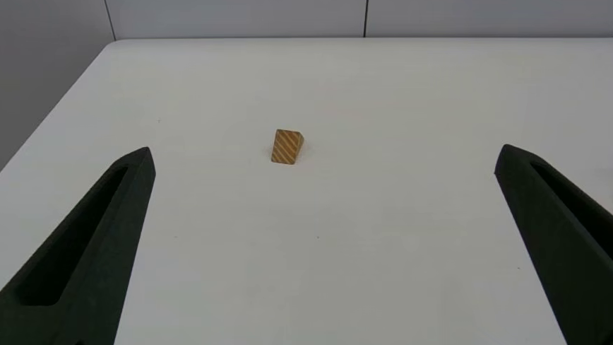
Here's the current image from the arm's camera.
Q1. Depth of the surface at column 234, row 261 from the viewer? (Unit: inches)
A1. 14.3 in

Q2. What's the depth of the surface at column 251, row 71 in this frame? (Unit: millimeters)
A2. 629 mm

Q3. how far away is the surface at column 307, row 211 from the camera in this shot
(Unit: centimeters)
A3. 41.2 cm

